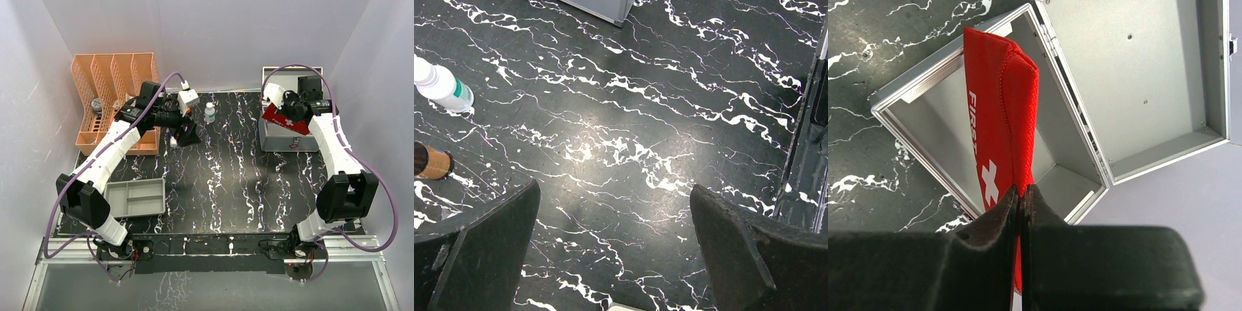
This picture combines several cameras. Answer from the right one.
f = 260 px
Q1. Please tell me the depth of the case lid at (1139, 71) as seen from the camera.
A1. Approximately 30.8cm.

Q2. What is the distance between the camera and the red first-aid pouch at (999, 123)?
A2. Approximately 14.9cm.

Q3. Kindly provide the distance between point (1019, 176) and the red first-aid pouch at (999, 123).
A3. Approximately 3.6cm.

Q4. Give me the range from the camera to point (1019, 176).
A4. Approximately 13.3cm.

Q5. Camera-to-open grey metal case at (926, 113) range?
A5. Approximately 30.9cm.

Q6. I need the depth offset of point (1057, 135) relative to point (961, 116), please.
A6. Approximately 5.4cm.

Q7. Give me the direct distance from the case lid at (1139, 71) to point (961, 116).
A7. Approximately 23.1cm.

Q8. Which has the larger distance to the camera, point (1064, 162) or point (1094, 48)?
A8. Point (1064, 162).

